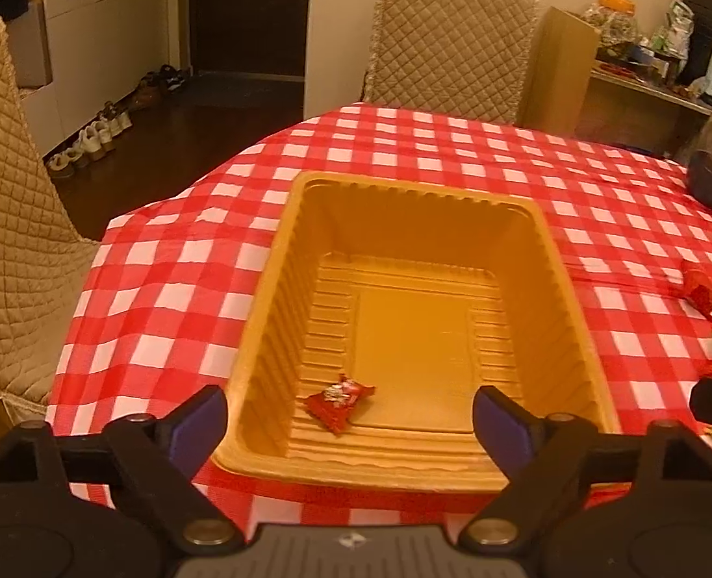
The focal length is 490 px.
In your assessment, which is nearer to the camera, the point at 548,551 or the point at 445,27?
the point at 548,551

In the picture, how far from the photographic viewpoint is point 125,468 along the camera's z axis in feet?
0.25

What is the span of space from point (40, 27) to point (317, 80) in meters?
1.30

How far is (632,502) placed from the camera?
6.1 cm

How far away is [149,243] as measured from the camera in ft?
1.37

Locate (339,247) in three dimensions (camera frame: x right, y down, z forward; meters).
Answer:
(-0.015, -0.036, 0.423)

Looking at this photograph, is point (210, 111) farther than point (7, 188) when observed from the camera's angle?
Yes

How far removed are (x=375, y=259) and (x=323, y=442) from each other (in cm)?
18.6

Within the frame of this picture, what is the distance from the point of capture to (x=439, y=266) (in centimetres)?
42.3

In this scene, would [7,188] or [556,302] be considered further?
[7,188]

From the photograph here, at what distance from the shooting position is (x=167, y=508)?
0.07 meters

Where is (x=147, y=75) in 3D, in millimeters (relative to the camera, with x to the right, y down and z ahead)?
(-1281, -1310, 2573)

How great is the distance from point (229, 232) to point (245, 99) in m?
2.56

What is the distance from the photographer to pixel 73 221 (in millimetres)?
1672

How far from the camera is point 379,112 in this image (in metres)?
0.70

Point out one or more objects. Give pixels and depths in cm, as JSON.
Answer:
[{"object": "yellow plastic tray", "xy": [260, 319], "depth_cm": 27.3}]

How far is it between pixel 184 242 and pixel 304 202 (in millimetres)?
120

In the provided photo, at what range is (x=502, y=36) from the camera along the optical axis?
1110 millimetres
